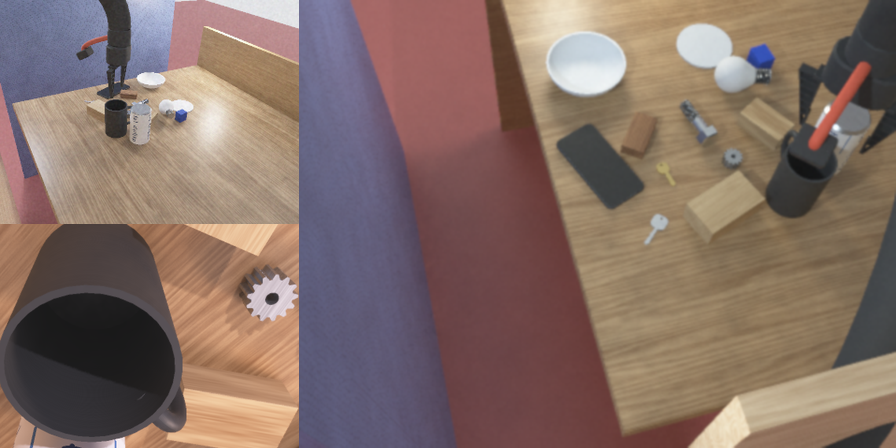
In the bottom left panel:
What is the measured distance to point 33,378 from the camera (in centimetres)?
19.7

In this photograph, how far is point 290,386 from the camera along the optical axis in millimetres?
314

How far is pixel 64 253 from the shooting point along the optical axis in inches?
7.45

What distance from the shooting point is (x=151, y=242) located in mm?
255

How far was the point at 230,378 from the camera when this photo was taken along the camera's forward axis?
29.4 centimetres

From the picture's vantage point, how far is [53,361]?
22.4 cm

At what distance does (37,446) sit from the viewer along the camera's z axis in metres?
0.21

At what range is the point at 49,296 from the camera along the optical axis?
15.2 cm

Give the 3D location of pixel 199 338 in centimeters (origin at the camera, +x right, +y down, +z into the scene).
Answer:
(3.2, 0.2, 28.9)

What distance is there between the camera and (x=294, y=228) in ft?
0.85
